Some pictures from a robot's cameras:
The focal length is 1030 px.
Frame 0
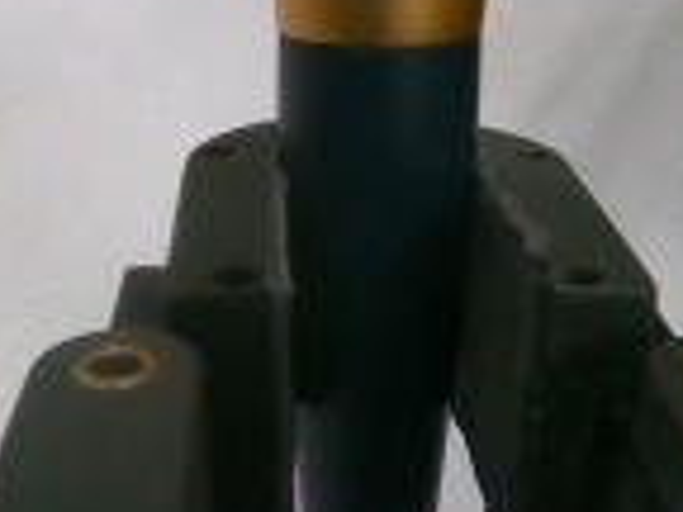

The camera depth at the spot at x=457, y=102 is 9.6 centimeters.
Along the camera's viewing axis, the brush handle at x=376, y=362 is 10.1 centimeters out.
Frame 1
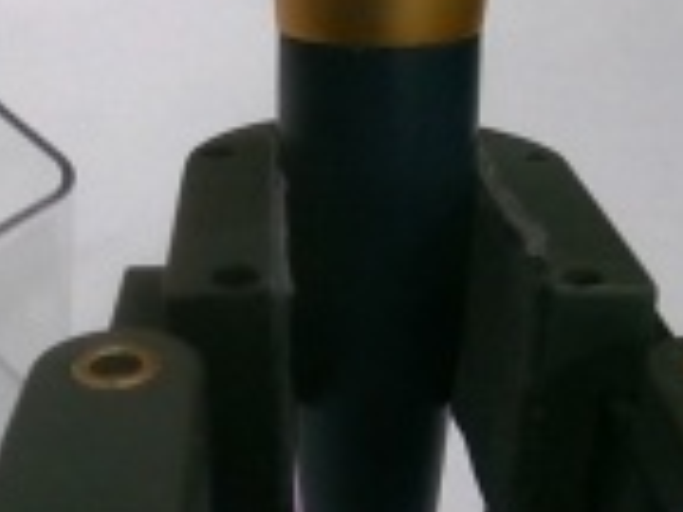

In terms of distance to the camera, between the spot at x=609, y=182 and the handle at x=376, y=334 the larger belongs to the spot at x=609, y=182.
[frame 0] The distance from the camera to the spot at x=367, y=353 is 10.1 centimeters.
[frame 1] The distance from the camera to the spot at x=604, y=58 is 38.4 centimeters.
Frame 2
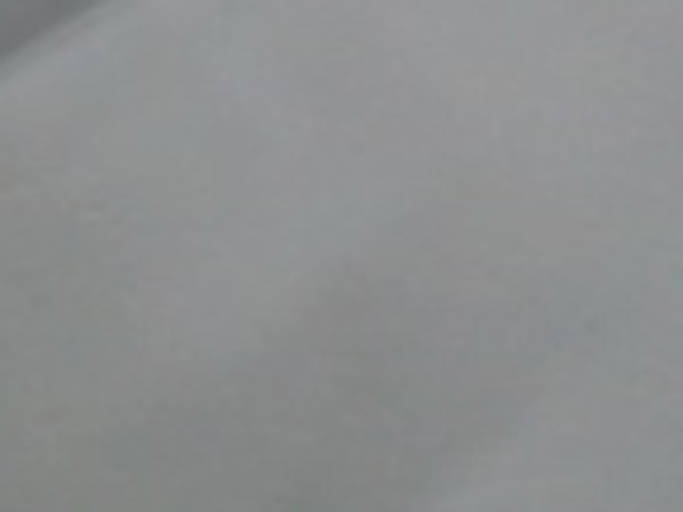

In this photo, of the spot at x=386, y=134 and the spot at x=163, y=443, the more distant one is the spot at x=386, y=134.
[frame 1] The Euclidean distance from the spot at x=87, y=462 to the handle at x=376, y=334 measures 4.3 centimeters.
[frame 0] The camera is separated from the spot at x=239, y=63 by 24.9 centimeters.
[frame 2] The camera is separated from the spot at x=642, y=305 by 20.8 centimeters.
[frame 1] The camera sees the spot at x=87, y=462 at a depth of 6.4 centimeters.
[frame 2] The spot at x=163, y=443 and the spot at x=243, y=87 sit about 8.2 centimeters from each other.
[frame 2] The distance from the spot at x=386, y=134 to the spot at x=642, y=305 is 6.3 centimeters.
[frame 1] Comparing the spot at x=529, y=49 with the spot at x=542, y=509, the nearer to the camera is the spot at x=542, y=509.
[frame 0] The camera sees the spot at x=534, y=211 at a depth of 9.5 centimeters.
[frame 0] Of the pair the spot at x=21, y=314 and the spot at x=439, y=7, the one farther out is the spot at x=21, y=314.
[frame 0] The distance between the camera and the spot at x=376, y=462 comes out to 10.7 centimeters.
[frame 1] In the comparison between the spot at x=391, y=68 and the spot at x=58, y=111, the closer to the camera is the spot at x=391, y=68.
